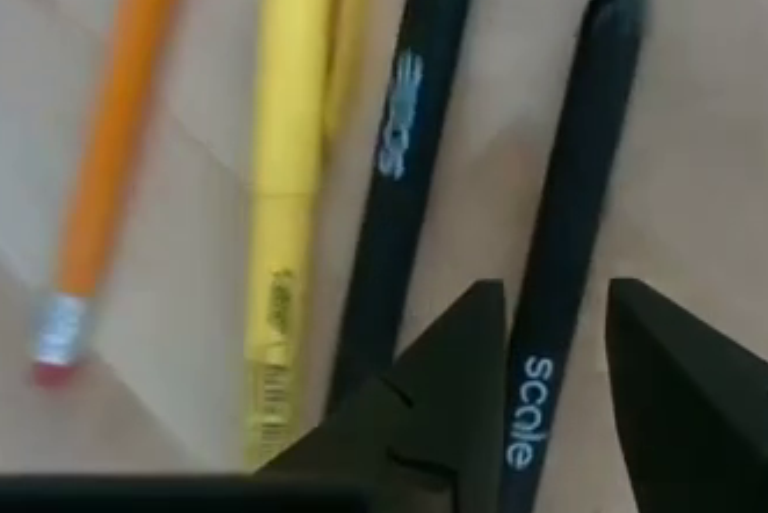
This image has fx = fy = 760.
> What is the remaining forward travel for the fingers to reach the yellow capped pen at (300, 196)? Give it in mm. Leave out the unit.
17
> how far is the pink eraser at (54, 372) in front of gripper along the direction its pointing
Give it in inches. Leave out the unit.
0.9
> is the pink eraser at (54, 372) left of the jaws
yes
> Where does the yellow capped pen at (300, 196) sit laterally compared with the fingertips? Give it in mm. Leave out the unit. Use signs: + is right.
-42
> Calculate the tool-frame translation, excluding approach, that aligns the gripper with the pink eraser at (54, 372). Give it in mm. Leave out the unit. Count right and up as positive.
-94, -26
